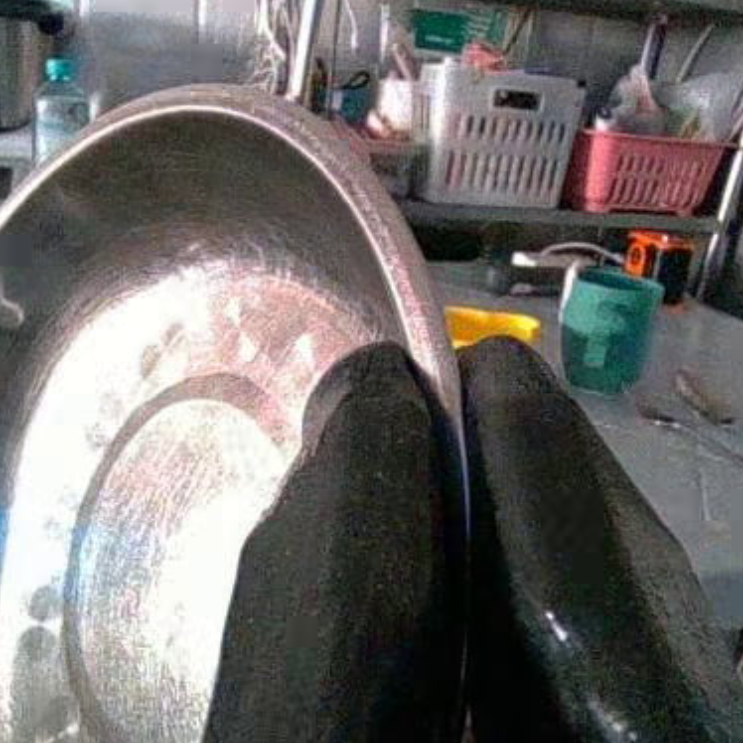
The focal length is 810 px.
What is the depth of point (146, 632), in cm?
16.4
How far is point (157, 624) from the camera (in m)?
0.16
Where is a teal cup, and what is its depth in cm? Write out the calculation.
Location: (606, 328)
Opposite edges: (558, 317), (649, 341)
Apparent size = √((649 - 558)² + (341 - 317)²) = 94 px
Real size ≈ 7.5 cm
Distance from the camera = focal length × real size / apparent size = 810 × 7.5 / 94 = 64.6 cm
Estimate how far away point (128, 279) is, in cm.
18.4
